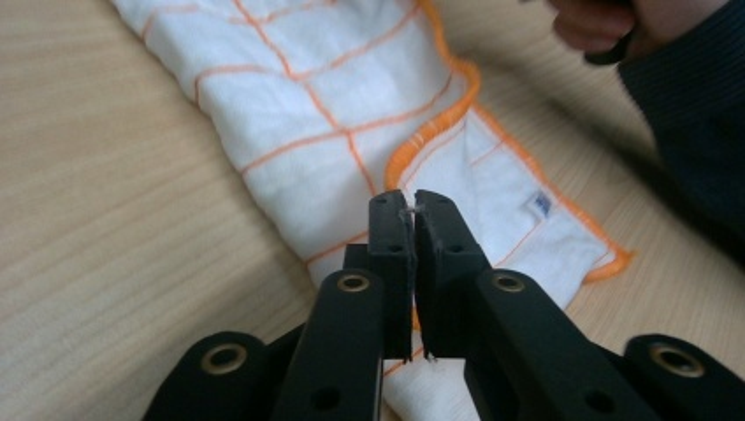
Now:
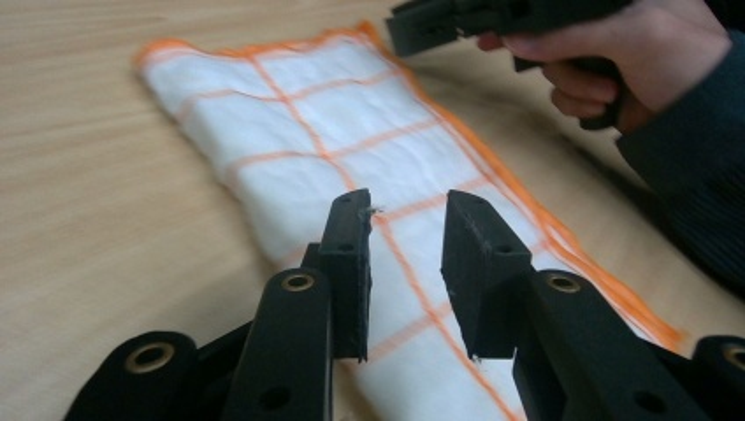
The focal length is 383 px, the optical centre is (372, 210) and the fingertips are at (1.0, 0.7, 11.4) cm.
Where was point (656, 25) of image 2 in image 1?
out of view
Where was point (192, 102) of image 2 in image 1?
[155, 16]
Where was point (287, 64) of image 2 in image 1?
out of view
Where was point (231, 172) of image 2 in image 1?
[196, 83]
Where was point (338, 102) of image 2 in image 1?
[307, 26]
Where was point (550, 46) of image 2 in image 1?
out of view
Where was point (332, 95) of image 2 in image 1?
[302, 19]
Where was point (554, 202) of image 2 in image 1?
[521, 131]
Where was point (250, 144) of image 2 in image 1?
[215, 58]
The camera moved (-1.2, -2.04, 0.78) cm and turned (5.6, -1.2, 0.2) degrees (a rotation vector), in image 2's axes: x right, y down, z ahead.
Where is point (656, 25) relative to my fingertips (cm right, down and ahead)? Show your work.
Same point in image 1: out of view, so can't triangulate
Depth ~ 18.2 cm
Right of the camera ~ 13.6 cm
Down from the camera ~ -8.9 cm
From the fingertips = (right, down, depth) - fingertips = (13.6, -8.9, 18.2) - (1.0, 0.7, 11.4) = (12.6, -9.6, 6.8) cm
Between the fingers? no
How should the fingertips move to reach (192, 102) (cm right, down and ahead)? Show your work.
Same point in image 1: (155, 16)
Lens distortion: small
Without the rotation = (155, 16) rotated by (-5.6, 1.2, -0.2) degrees = (174, 63)
Parallax in y = 63 - 102 = -39 px
Pixels from centre = 63 - 210 = -147 px
Depth = (focal length * move down - pixels from centre * move ahead) / parallax = (383 * (-2.04) - (-147) * 0.78) / (-39) = (-781.32 - (-114.66)) / (-39) = -666.66 / (-39) = 17.1 cm
Right of the camera = (x - centre x) * depth / focal length = (192 - 372) * 17.1 / 383 = -8.0 cm
Down from the camera = (y - centre y) * depth / focal length = (102 - 210) * 17.1 / 383 = -4.8 cm
From the fingertips = (right, down, depth) - fingertips = (-8.0, -4.8, 17.1) - (1.0, 0.7, 11.4) = (-9.0, -5.5, 5.7) cm
Between the fingers? no
